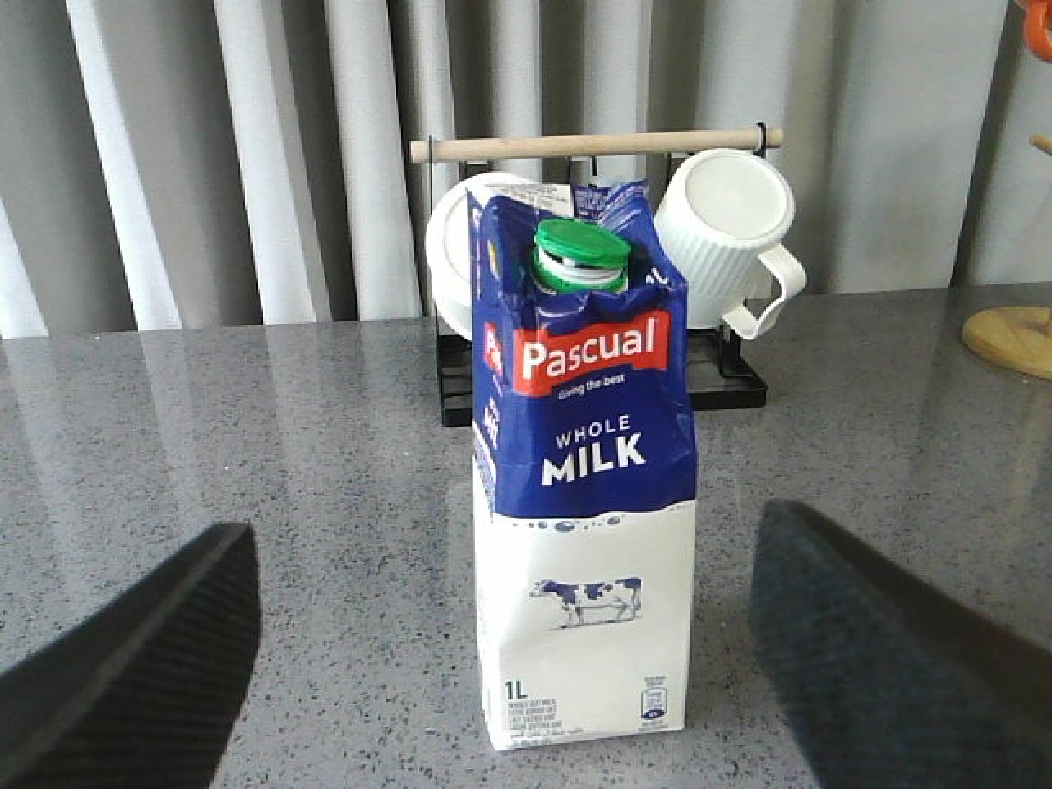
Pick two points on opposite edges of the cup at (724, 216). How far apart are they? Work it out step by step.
True size ≈ 12.0 cm
Edge pixels: (703, 151), (764, 332)
Size in pixels = √((764 − 703)² + (332 − 151)²) = 191 px
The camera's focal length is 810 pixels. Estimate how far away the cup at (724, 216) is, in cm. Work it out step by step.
Depth = focal length × true size ÷ size in pixels = 810 × 12.0 ÷ 191 = 50.9 cm
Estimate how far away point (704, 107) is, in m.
0.683
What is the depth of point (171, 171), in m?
0.661
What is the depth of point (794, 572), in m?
0.102
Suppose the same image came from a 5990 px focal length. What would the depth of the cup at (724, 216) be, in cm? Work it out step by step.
Depth = focal length × true size ÷ size in pixels = 5990 × 12.0 ÷ 191 = 376.3 cm
